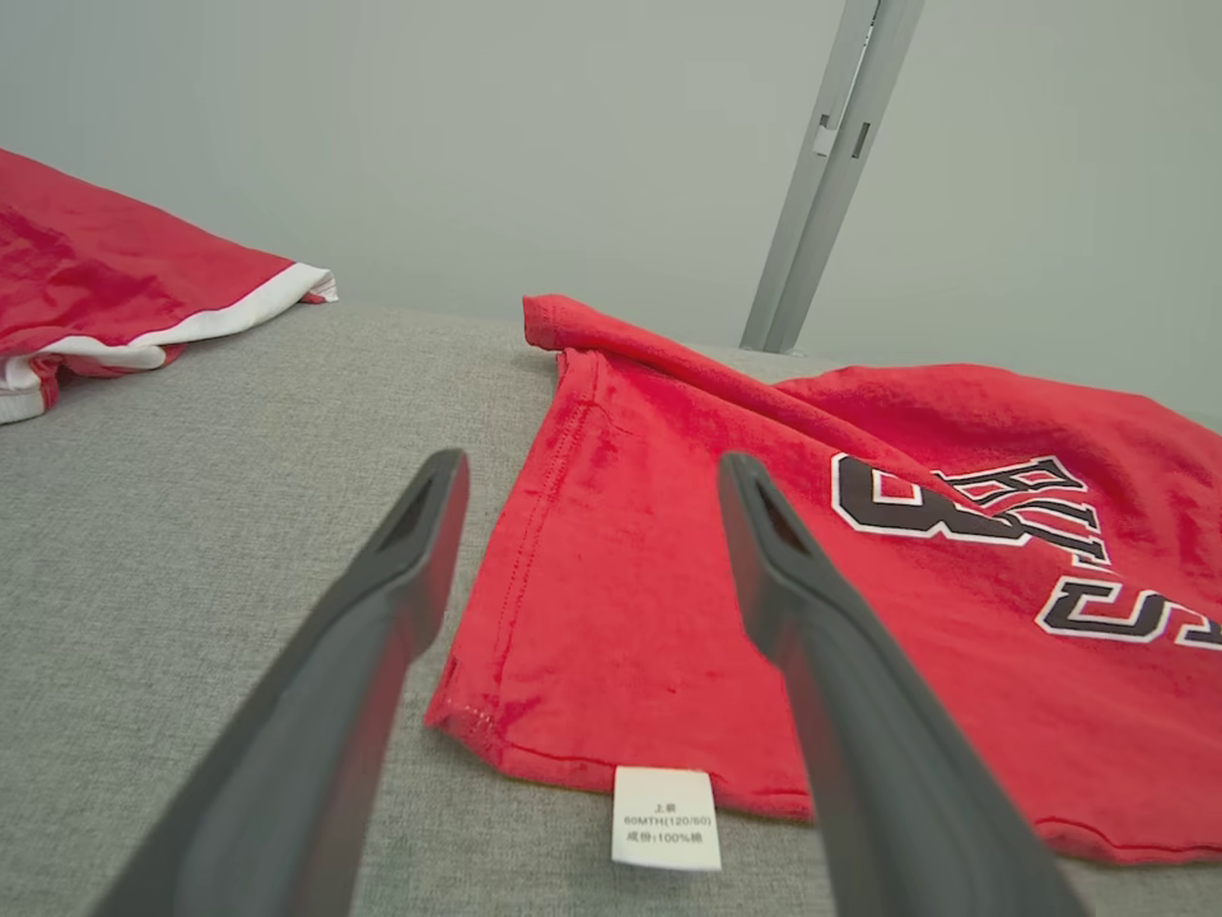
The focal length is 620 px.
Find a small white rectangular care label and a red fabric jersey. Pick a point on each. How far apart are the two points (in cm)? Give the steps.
Small white rectangular care label: at (665, 825), depth ≈ 15.5 cm
Red fabric jersey: at (1101, 485), depth ≈ 29.8 cm
Difference across the image ≈ 24.9 cm
Depth difference = 29.8 - 15.5 = 14.3 cm
Total distance = √(difference across the image² + depth difference²) = √(24.9² + 14.3²) = 28.7 cm
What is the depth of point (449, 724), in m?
0.17
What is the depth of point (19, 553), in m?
0.21
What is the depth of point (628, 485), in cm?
27.8
